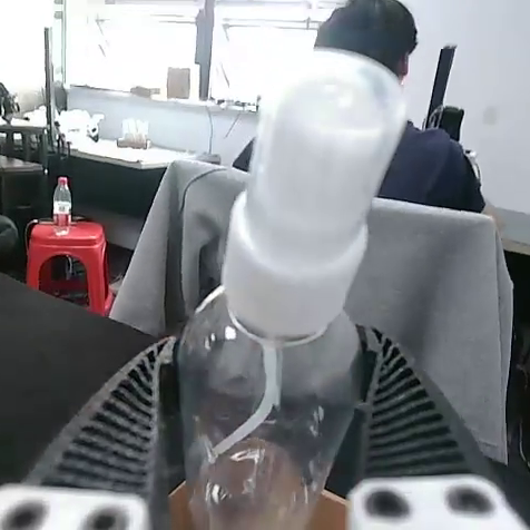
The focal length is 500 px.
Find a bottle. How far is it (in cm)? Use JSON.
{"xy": [61, 196], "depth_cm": 118.0}
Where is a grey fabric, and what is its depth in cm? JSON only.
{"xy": [432, 285], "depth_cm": 48.1}
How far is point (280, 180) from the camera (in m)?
0.075
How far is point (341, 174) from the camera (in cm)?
7.2
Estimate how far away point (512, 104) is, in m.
1.115
